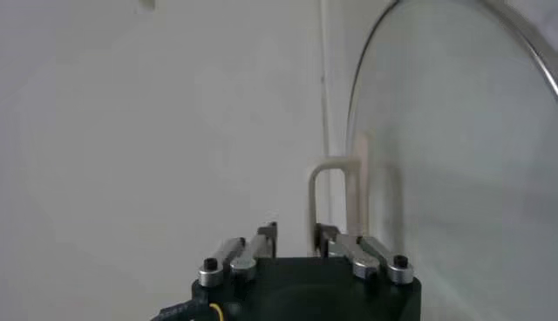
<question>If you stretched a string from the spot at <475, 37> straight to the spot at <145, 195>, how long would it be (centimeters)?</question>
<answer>52.9 centimeters</answer>
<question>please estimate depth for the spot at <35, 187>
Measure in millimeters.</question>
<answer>512 millimeters</answer>
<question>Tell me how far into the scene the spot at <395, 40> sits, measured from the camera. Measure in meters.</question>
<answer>0.209 meters</answer>
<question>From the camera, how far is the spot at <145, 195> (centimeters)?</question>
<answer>52.0 centimeters</answer>
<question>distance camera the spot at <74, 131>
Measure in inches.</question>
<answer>19.8 inches</answer>
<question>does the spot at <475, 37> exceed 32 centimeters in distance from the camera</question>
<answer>no</answer>
